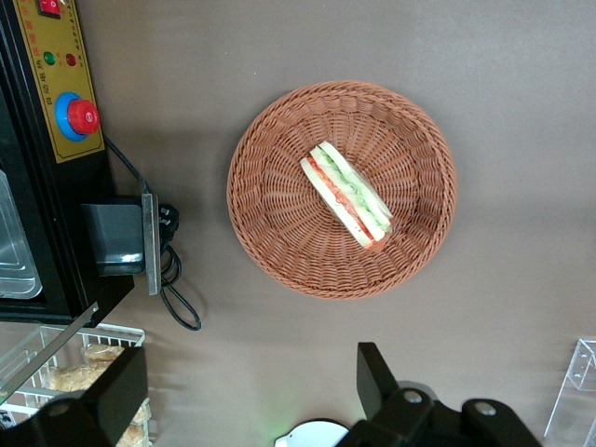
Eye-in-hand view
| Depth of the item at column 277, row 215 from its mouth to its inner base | 4.4 cm |
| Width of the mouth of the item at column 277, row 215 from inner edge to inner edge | 27.5 cm |
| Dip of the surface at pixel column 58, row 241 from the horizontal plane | 58 deg |
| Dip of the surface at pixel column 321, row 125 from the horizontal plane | 5 deg |
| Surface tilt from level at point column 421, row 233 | 63 deg |
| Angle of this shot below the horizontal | 67 deg |
